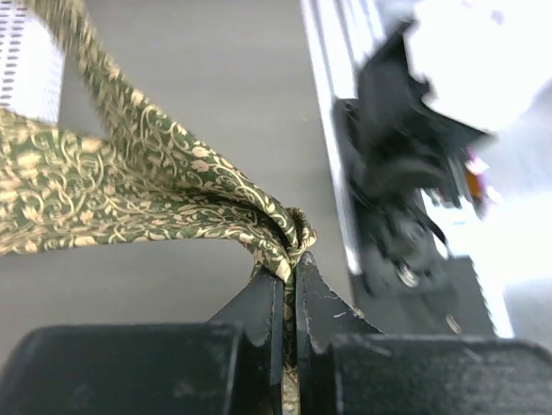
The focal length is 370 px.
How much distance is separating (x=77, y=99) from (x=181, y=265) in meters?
0.199

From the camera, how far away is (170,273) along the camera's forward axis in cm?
30.3

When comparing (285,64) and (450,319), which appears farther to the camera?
(285,64)

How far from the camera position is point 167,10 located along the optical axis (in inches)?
16.51

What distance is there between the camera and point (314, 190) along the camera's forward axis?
1.123 feet

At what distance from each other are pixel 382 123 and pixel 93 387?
21.6cm

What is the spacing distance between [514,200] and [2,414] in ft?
1.360

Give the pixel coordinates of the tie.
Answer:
(123, 190)

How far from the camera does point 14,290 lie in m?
0.290

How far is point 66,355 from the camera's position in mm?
33

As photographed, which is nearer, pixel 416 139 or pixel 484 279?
pixel 416 139

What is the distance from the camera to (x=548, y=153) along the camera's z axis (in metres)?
0.380

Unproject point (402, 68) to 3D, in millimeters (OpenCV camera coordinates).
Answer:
(74, -81, 214)

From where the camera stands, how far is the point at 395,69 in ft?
0.719

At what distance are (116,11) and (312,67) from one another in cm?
22.6

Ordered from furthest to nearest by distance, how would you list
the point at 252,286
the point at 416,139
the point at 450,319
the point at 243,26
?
the point at 243,26 → the point at 450,319 → the point at 416,139 → the point at 252,286

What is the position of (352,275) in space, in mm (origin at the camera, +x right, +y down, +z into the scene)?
(66, 58, 312)

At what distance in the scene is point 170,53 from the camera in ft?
1.295
